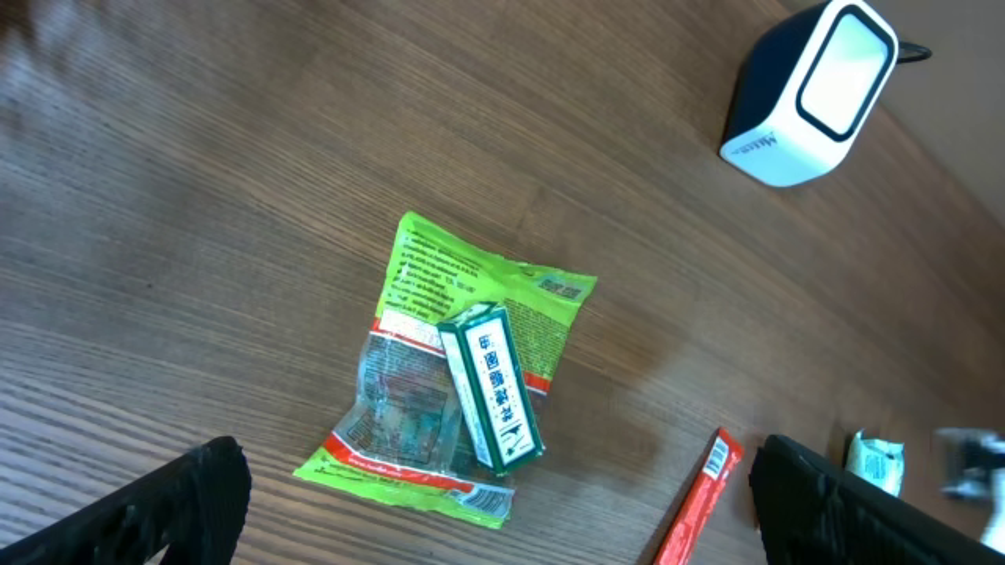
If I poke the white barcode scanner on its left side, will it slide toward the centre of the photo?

no

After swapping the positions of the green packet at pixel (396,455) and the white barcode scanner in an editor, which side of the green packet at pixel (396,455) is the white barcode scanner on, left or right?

left

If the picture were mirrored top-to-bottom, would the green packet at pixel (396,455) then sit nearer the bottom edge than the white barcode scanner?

no

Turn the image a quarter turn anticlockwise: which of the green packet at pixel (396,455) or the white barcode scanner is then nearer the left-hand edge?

the white barcode scanner

